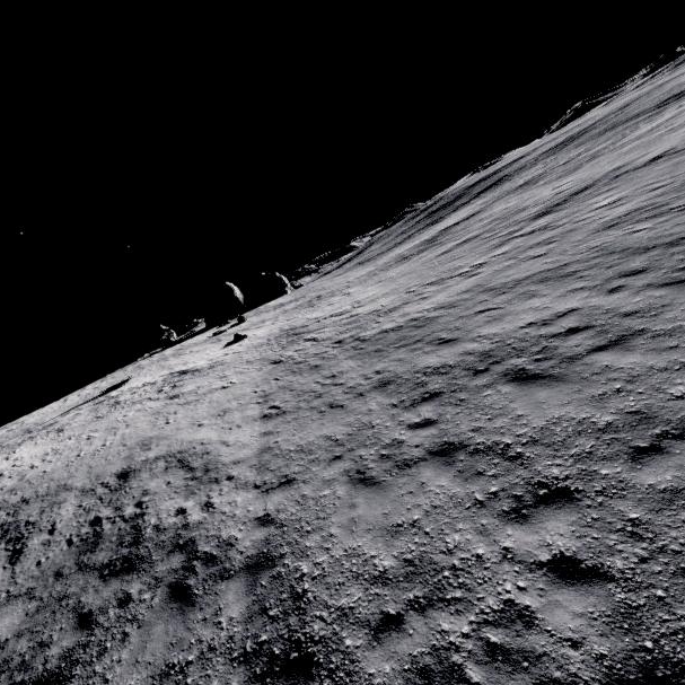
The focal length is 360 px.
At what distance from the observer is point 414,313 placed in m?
16.2

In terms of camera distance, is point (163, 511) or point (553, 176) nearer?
point (163, 511)

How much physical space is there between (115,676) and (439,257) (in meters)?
26.9

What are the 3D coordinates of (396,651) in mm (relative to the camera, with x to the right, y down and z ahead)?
(648, 3690, 4289)

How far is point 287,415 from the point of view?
12.3 meters

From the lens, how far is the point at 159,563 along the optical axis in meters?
8.12

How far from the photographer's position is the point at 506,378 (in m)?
8.03

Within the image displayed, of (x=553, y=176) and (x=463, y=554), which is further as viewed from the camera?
(x=553, y=176)

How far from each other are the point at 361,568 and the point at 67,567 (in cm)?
887

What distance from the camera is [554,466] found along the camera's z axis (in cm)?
538

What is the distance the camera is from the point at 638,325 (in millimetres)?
7287

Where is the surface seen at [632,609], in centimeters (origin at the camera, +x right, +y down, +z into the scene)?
(288, 266, 353)

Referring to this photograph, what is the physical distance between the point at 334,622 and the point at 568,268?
1202cm

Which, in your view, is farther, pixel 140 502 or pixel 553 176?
pixel 553 176

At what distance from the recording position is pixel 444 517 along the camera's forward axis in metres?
5.62

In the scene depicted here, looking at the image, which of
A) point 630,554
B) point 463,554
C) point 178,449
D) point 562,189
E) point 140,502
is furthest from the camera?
point 562,189

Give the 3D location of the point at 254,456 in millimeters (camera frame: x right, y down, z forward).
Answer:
(-2603, 3379, 10745)

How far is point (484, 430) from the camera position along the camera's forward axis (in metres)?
6.87

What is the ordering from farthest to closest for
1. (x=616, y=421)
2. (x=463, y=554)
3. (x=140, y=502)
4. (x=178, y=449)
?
(x=178, y=449) → (x=140, y=502) → (x=616, y=421) → (x=463, y=554)

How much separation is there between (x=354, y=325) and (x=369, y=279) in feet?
64.2

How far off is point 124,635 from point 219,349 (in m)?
29.6

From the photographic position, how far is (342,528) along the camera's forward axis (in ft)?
21.3

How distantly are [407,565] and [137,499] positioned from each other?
31.9 feet
